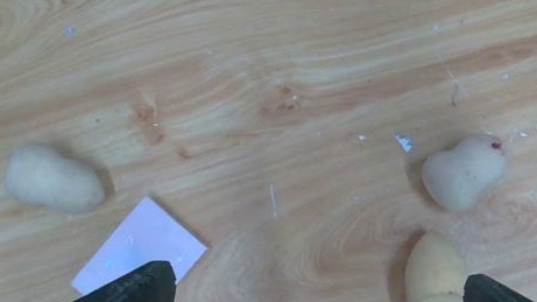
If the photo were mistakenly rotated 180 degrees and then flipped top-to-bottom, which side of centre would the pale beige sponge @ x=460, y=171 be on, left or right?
Left

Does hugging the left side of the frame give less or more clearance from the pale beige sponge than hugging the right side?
More

